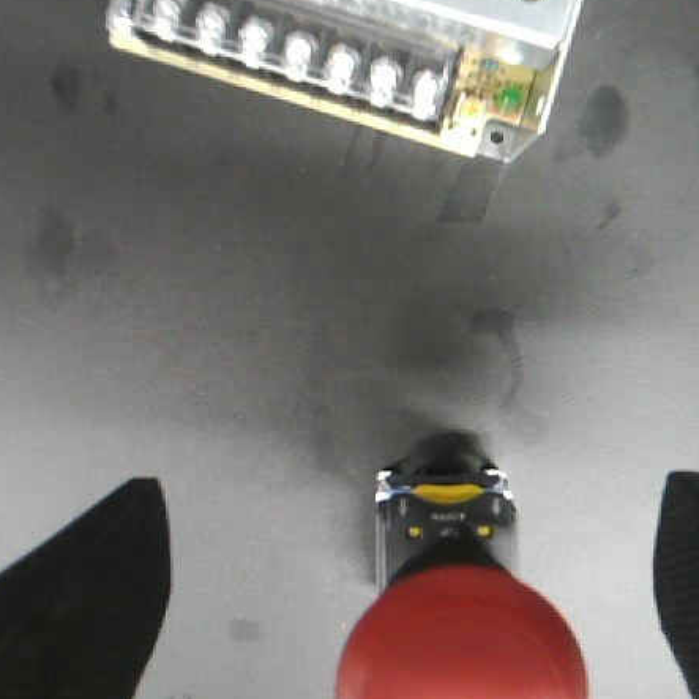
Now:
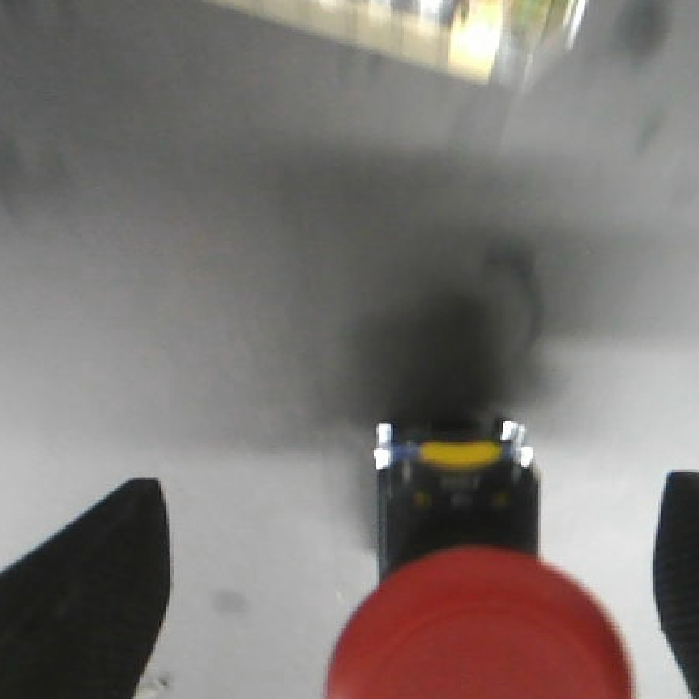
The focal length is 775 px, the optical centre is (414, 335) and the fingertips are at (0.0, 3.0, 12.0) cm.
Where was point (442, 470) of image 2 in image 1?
[433, 505]
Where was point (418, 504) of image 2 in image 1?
[413, 536]
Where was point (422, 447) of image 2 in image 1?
[416, 488]
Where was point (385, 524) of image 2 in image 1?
[384, 554]
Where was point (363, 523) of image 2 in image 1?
[365, 559]
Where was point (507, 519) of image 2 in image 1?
[490, 551]
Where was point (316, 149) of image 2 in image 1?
[326, 225]
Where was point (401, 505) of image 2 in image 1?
[398, 537]
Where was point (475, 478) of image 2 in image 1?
[461, 512]
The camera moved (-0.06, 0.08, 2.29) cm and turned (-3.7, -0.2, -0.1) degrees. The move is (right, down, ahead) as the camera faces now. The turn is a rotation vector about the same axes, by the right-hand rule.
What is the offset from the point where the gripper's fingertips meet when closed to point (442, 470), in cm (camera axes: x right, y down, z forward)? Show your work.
Match in image 1: (433, 505)
Lens distortion: small
With the camera's turn undone = (433, 505) rotated by (3.7, 0.2, 0.1) degrees = (435, 453)
Shift in y = 453 - 470 = -17 px
Pixels from centre = 453 - 335 = 118 px
Depth = (focal length × move down - pixels from centre × move ahead) / shift = (775 × 0.08 - 118 × 2.29) / (-17) = (62 - 270.22) / (-17) = -208.22 / (-17) = 12.2 cm
Right of the camera = (x - centre x) × depth / focal length = (442 - 414) × 12.2 / 775 = 0.4 cm
Down from the camera = (y - centre y) × depth / focal length = (470 - 335) × 12.2 / 775 = 2.1 cm
Offset = (right, down, depth) - fingertips = (0.4, 2.1, 12.2) - (0.0, 3.0, 12.0) = (0.4, -0.9, 0.2) cm
Between the fingers? yes
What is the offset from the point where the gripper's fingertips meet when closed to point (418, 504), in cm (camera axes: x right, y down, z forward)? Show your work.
Match in image 1: (413, 536)
Lens distortion: small
With the camera's turn undone = (413, 536) rotated by (3.7, 0.2, 0.1) degrees = (415, 483)
Shift in y = 483 - 504 = -21 px
Pixels from centre = 483 - 335 = 148 px
Depth = (focal length × move down - pixels from centre × move ahead) / shift = (775 × 0.08 - 148 × 2.29) / (-21) = (62 - 338.92) / (-21) = -276.92 / (-21) = 13.2 cm
Right of the camera = (x - centre x) × depth / focal length = (418 - 414) × 13.2 / 775 = 0.1 cm
Down from the camera = (y - centre y) × depth / focal length = (504 - 335) × 13.2 / 775 = 2.9 cm
Offset = (right, down, depth) - fingertips = (0.1, 2.9, 13.2) - (0.0, 3.0, 12.0) = (0.1, -0.1, 1.2) cm
Between the fingers? maybe
